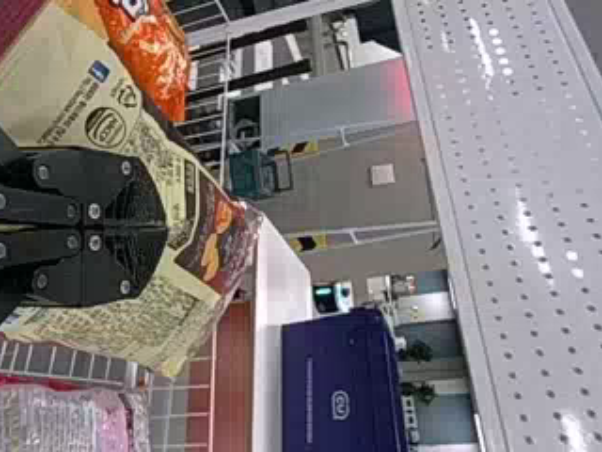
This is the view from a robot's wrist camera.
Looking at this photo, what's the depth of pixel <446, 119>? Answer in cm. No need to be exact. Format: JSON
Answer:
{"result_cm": 46}
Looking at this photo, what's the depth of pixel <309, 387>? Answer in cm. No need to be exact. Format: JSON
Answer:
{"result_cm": 119}
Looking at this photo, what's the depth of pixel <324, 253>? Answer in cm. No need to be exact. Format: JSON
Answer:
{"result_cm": 264}
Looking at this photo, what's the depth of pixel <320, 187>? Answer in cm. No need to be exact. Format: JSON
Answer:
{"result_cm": 244}
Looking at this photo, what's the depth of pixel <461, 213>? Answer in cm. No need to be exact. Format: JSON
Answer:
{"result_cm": 41}
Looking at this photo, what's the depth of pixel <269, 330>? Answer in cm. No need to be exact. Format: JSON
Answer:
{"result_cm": 123}
